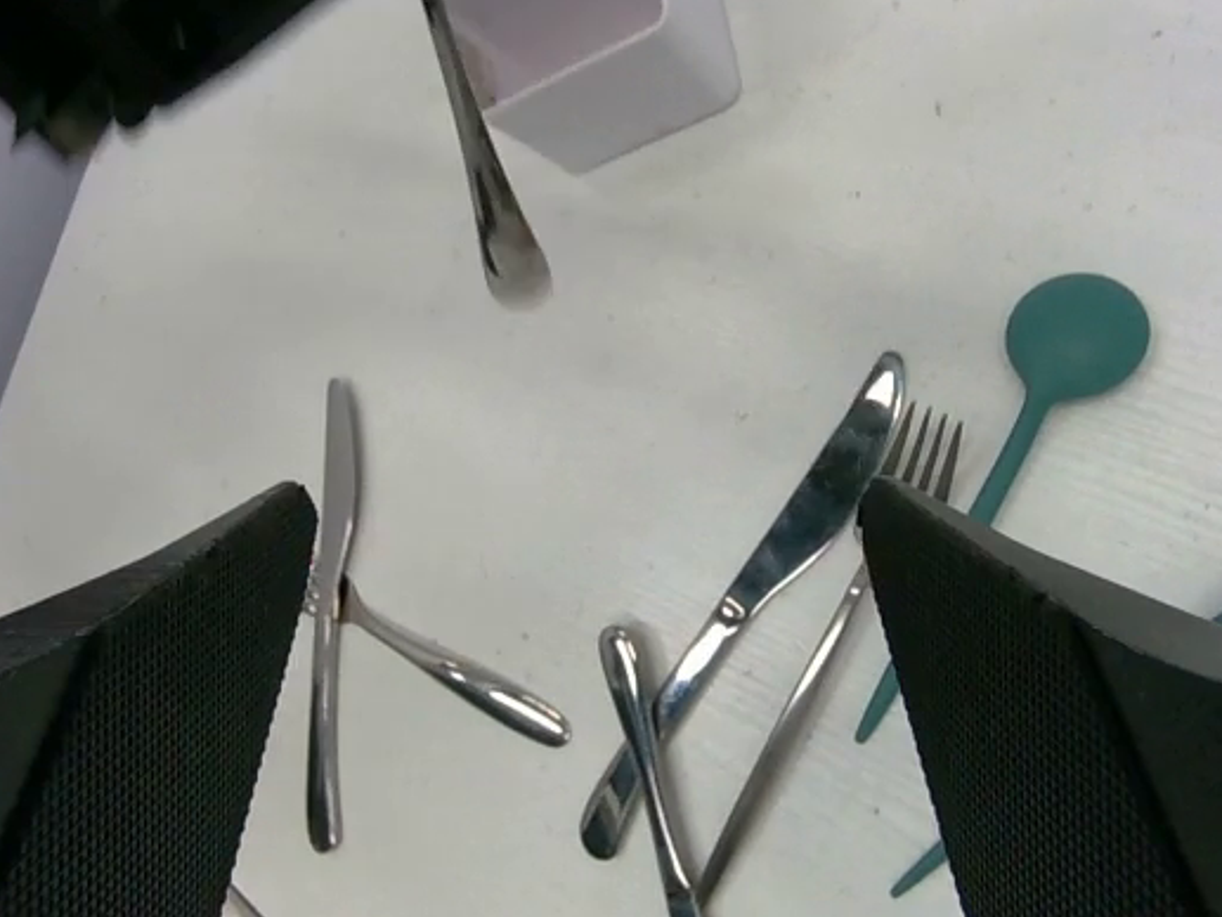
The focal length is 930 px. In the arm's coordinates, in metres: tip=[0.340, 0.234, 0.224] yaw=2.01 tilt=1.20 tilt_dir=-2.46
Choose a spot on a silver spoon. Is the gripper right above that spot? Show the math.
Silver spoon: at (471, 681)
Spot straight below the gripper: (915, 547)
Gap right in the image ≈ -0.193 m
Gap up in the image ≈ -0.051 m
Image right, in the arm's axes = (cos(yaw), sin(yaw)) = (cos(2.01), sin(2.01)) = (-0.425, 0.905)
Image up, in the arm's axes = (-sin(yaw), cos(yaw)) = (-0.905, -0.425)
Move = gap right × image right + gap up × image up = -0.193 × (-0.425, 0.905) + (-0.051) × (-0.905, -0.425) = (0.128, -0.153) m
Goal = tip + move = (0.340, 0.234) + (0.128, -0.153) = (0.468, 0.081) m
Length of the move = √(0.128² + (-0.153)²) = 0.199 m
Lined up (within 0.02 m)? 0.199 ≥ 0.02, so no
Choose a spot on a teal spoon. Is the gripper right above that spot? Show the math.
Teal spoon: at (1081, 329)
Spot straight below the gripper: (915, 547)
Gap right in the image ≈ 0.061 m
Gap up in the image ≈ 0.068 m
Image right, in the arm's axes = (cos(yaw), sin(yaw)) = (cos(2.01), sin(2.01)) = (-0.425, 0.905)
Image up, in the arm's axes = (-sin(yaw), cos(yaw)) = (-0.905, -0.425)
Move = gap right × image right + gap up × image up = 0.061 × (-0.425, 0.905) + 0.068 × (-0.905, -0.425) = (-0.087, 0.026) m
Goal = tip + move = (0.340, 0.234) + (-0.087, 0.026) = (0.253, 0.260) m
Length of the move = √((-0.087)² + 0.026²) = 0.091 m
Lined up (within 0.02 m)? 0.091 ≥ 0.02, so no
